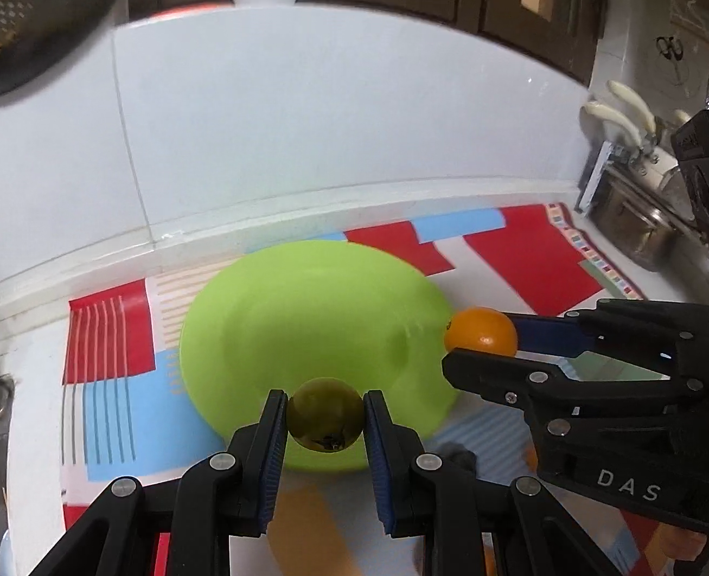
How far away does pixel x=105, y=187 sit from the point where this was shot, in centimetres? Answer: about 21.3 cm
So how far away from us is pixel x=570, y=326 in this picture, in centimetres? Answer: about 12.5 cm
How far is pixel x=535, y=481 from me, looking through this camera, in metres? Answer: about 0.064 m
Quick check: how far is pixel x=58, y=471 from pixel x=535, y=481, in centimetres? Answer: about 26.4 cm
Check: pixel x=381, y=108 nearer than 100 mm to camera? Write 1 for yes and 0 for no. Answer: 0
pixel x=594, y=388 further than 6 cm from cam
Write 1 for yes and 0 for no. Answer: 1
